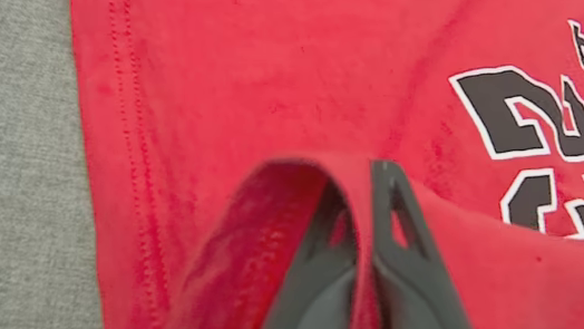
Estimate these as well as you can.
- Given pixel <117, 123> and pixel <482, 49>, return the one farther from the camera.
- Pixel <482, 49>.
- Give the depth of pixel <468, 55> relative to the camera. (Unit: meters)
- 0.224 metres.
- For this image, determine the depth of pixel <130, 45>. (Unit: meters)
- 0.176 metres.
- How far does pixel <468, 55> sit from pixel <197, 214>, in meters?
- 0.136 metres.
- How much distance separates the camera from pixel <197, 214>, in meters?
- 0.161 metres.
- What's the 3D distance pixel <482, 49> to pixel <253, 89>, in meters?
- 0.108 metres.
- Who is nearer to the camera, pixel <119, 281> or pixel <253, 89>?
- Pixel <119, 281>.
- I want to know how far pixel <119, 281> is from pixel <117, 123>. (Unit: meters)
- 0.047 metres.
